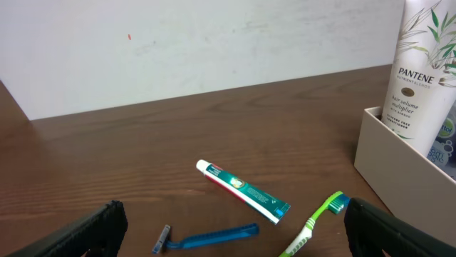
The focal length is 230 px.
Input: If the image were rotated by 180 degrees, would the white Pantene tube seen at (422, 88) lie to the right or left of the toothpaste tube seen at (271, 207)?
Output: left
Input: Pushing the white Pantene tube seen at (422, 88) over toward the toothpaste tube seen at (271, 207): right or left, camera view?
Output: left
